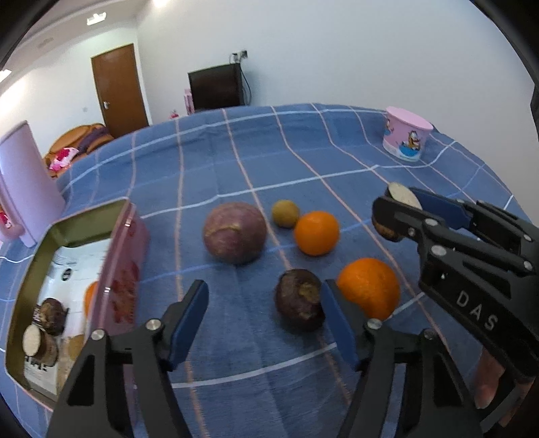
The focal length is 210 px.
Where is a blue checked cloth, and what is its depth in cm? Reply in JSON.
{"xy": [249, 377], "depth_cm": 10.1}
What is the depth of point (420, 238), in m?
0.08
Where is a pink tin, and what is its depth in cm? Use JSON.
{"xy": [407, 131], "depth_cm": 26.7}
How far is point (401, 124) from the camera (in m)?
0.27
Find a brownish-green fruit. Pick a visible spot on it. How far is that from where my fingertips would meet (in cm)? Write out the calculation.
Where the fingertips would meet: at (263, 284), depth ≈ 13.1 cm
Brownish-green fruit: at (285, 212), depth ≈ 18.2 cm
Ahead = object depth - fingertip depth = 18.2 - 13.1 = 5.1 cm
Right of the fingertips ≈ 2.0 cm
Down from the fingertips ≈ -5.1 cm
Distance = √(ahead² + right² + down²) = √(5.1² + 2.0² + (-5.1)²) = 7.5 cm
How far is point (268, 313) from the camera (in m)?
0.13
